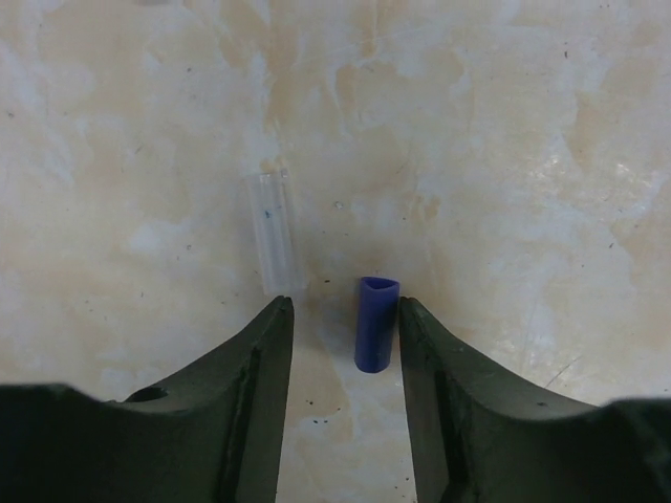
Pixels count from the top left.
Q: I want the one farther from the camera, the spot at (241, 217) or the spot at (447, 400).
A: The spot at (241, 217) is deeper.
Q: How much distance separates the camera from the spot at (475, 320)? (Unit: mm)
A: 148 millimeters or so.
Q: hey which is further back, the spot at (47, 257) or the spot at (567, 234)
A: The spot at (47, 257) is more distant.
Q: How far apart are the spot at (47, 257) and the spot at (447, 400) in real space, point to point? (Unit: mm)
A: Best guess: 167 millimeters.
